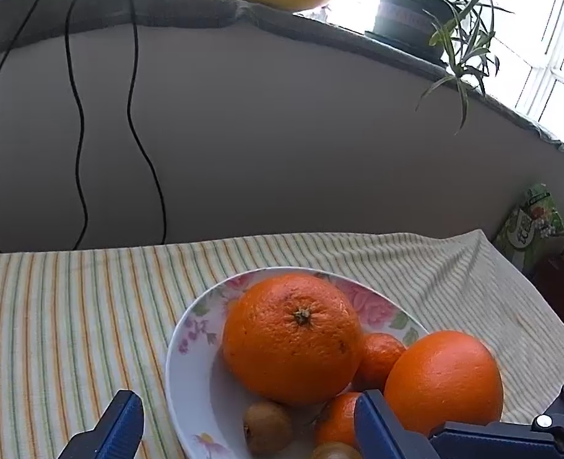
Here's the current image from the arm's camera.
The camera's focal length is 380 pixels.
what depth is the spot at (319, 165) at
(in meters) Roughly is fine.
0.52 meters.
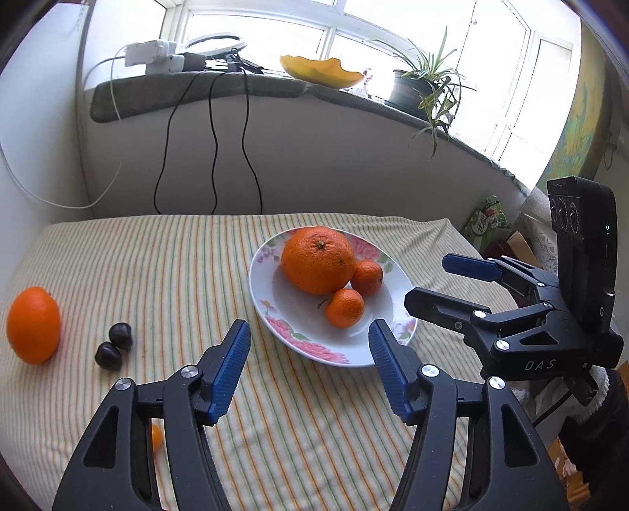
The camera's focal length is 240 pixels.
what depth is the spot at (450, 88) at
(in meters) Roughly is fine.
0.41 meters.
